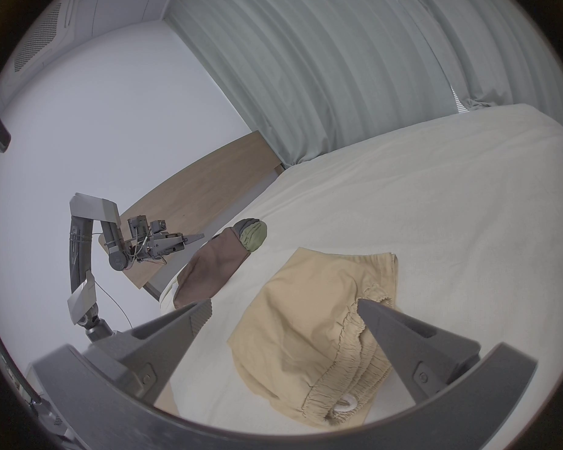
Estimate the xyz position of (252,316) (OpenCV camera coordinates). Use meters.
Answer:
(-0.050, 0.156, 0.245)

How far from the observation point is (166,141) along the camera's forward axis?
88.7 centimetres

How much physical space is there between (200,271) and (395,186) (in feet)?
2.19

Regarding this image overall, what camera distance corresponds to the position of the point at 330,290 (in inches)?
8.76

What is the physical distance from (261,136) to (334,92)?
29.95 inches

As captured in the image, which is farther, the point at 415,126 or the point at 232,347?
the point at 415,126

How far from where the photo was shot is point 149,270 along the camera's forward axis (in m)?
0.74

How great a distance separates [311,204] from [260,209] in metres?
0.36

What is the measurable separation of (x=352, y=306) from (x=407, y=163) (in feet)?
1.64

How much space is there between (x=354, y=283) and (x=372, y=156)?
64.3cm

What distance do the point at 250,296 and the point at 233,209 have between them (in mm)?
887

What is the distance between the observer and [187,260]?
2.974 ft

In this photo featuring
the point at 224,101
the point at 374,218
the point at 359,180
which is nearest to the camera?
the point at 374,218

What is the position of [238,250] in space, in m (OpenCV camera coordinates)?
(-0.155, 0.091, 0.551)

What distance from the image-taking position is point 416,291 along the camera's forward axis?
0.16m

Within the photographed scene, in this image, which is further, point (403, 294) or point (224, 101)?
point (224, 101)

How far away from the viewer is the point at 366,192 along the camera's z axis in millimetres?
418

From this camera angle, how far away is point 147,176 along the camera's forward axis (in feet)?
2.65

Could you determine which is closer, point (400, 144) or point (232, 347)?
point (232, 347)

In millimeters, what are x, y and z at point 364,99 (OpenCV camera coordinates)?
(525, -793, 755)

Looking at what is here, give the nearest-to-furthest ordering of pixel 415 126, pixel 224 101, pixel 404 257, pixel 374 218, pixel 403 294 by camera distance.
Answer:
pixel 403 294 → pixel 404 257 → pixel 374 218 → pixel 415 126 → pixel 224 101

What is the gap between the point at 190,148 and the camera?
1.00 metres

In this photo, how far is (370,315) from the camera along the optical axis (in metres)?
0.08
